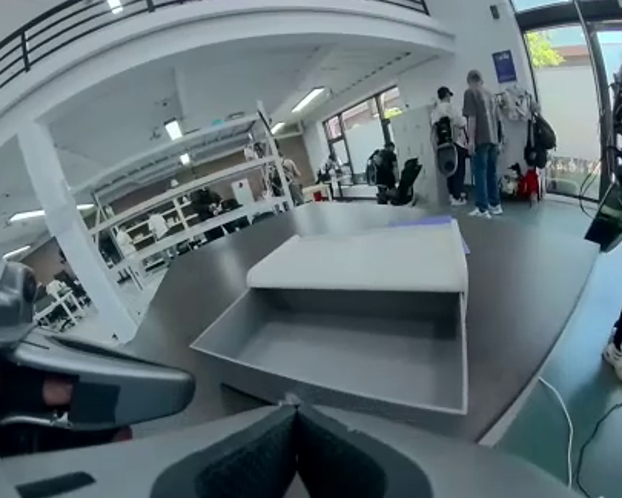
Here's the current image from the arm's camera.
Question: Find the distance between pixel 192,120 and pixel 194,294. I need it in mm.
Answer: 4389

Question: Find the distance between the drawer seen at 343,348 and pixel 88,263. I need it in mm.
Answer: 2510

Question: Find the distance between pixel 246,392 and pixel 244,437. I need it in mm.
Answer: 171

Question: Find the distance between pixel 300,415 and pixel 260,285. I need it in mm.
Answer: 206

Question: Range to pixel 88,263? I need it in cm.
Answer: 161.9

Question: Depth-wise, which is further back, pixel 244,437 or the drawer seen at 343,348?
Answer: drawer seen at 343,348

